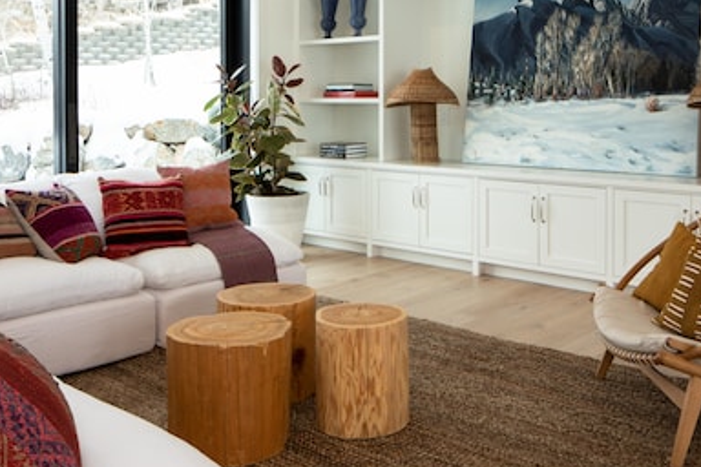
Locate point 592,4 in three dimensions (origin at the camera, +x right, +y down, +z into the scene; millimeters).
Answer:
(1523, -1441, 5119)

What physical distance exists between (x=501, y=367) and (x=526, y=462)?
92 centimetres

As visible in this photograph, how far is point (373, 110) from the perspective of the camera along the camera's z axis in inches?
261

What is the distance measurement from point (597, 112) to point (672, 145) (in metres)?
0.53

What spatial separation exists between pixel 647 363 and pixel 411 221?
120 inches

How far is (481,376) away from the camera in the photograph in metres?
3.41

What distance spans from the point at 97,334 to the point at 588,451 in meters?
2.04

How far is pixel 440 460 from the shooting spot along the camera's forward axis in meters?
2.64

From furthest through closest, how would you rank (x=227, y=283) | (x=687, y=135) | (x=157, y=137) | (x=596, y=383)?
(x=157, y=137), (x=687, y=135), (x=227, y=283), (x=596, y=383)

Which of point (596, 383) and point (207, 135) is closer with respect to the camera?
point (596, 383)

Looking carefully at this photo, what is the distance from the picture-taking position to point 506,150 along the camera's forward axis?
5.60 m

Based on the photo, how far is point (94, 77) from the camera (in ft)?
17.8

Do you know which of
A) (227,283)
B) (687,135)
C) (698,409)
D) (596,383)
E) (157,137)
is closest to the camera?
(698,409)

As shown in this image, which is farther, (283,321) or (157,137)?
(157,137)

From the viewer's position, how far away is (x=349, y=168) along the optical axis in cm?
611

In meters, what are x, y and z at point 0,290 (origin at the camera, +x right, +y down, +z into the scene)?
(-1.35, 0.22, 3.28)

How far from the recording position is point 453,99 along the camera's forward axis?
5.68 m

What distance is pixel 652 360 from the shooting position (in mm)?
2674

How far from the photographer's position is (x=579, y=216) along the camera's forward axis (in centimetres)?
484

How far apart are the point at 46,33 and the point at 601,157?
353 centimetres

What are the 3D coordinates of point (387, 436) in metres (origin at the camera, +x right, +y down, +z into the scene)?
(0.13, 0.68, 2.82)

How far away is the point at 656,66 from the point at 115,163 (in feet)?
11.5

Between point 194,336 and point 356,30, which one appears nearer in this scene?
point 194,336
